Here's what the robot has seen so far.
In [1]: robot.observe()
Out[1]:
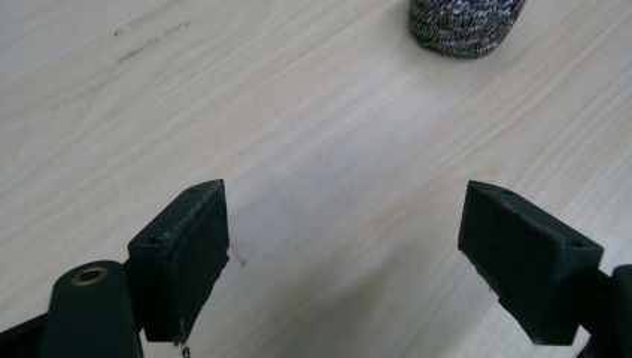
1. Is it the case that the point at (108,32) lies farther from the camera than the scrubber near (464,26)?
Yes
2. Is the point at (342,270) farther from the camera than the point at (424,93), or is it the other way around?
The point at (424,93)
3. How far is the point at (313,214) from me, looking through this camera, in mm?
151 mm
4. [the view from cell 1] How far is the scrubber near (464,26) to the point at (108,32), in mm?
219 mm
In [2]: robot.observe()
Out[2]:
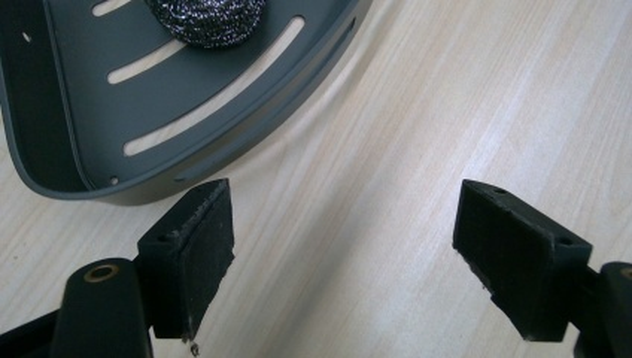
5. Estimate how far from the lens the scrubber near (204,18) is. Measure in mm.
145 mm
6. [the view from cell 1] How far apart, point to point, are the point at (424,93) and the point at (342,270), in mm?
104 mm
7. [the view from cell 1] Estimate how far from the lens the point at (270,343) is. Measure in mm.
130 mm
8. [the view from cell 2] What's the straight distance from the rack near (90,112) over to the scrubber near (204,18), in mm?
81 mm
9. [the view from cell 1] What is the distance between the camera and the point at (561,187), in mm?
148 mm
